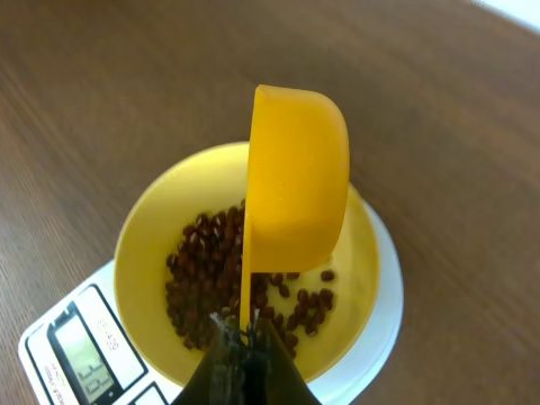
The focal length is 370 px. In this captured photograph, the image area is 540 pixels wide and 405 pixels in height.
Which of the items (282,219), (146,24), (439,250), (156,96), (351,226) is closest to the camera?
(282,219)

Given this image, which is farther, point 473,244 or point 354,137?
point 354,137

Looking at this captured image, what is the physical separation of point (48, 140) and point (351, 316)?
11.74 inches

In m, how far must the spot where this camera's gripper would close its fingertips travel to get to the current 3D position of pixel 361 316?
0.070

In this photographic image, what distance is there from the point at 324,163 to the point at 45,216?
0.837ft

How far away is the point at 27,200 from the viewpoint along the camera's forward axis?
0.285 meters

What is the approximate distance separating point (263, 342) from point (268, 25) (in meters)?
0.365

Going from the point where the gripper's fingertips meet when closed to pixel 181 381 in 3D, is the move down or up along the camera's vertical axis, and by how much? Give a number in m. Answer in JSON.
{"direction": "down", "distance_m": 0.035}

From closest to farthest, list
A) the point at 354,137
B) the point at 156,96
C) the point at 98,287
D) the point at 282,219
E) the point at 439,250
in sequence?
1. the point at 282,219
2. the point at 98,287
3. the point at 439,250
4. the point at 354,137
5. the point at 156,96

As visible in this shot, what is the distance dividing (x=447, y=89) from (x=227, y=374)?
0.325m

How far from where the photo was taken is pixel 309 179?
0.111m

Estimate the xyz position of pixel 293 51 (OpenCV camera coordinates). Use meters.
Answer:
(0.022, -0.146, 0.353)

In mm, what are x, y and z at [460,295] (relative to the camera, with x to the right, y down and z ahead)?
(120, 58, 234)

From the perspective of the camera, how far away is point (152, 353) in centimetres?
14.9

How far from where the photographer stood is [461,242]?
25.1 cm

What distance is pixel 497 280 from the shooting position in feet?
0.781

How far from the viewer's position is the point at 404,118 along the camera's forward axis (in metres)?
0.305

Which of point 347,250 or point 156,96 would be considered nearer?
point 347,250

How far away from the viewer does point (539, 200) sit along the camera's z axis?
0.864ft

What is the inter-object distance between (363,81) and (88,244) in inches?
10.48

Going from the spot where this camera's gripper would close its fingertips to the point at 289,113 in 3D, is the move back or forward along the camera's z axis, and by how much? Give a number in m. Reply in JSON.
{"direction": "forward", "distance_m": 0.020}

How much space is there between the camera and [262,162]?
10.9cm

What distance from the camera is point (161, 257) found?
7.54 inches

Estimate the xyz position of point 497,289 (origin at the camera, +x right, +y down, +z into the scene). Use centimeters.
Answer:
(14.3, 5.5, 23.5)

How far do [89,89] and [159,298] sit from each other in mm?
256

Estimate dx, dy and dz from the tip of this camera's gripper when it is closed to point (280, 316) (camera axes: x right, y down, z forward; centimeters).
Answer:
(1.0, 2.4, 9.4)
